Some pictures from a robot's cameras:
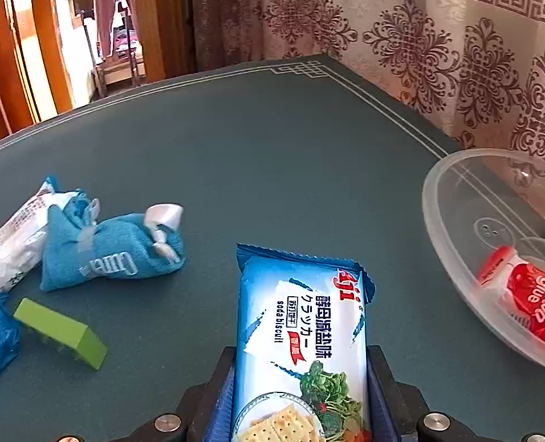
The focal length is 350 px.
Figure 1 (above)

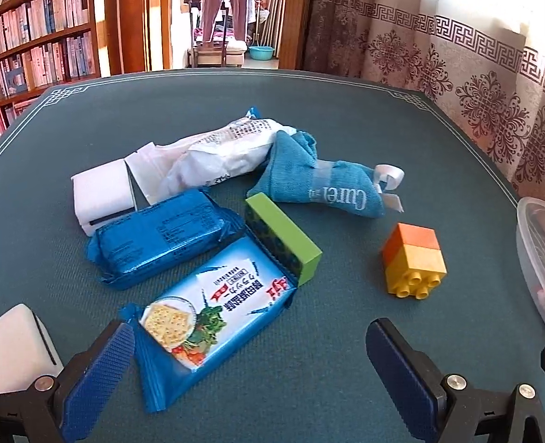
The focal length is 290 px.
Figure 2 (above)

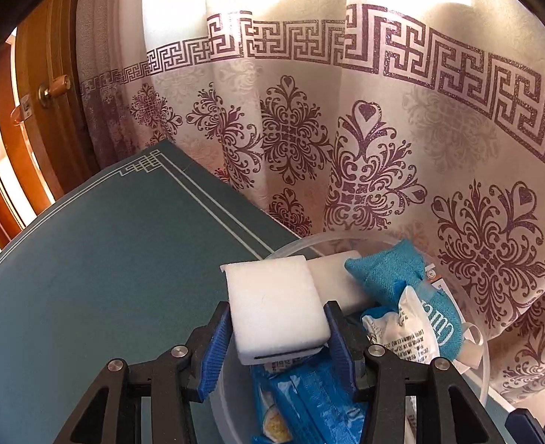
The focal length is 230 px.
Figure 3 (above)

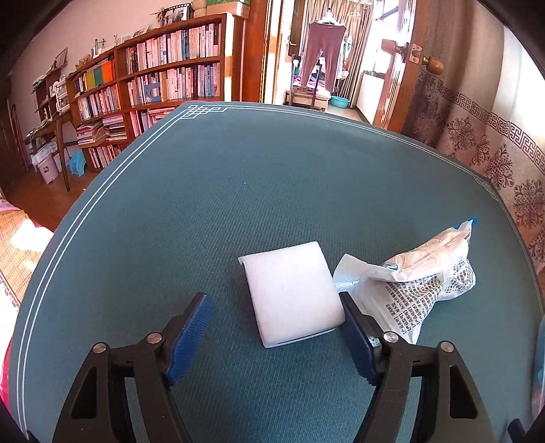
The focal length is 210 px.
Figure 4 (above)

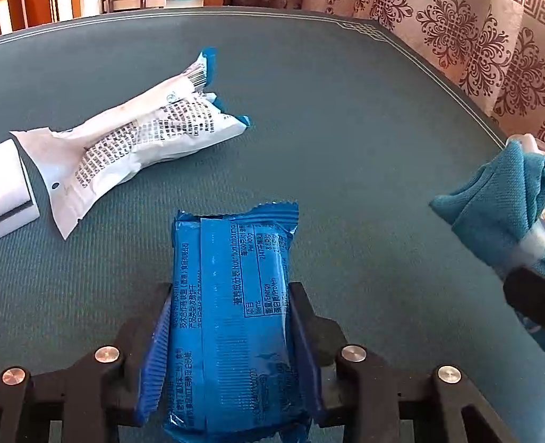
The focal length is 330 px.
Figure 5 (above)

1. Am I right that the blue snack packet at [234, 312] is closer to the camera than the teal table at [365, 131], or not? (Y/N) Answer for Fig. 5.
Y
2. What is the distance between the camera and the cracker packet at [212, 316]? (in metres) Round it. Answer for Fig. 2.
0.14 m
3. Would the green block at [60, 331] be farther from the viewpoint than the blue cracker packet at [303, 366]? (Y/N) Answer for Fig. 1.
Y
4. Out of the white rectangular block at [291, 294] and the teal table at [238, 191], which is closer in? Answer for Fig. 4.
the white rectangular block
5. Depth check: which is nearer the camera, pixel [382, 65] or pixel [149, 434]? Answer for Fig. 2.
pixel [149, 434]
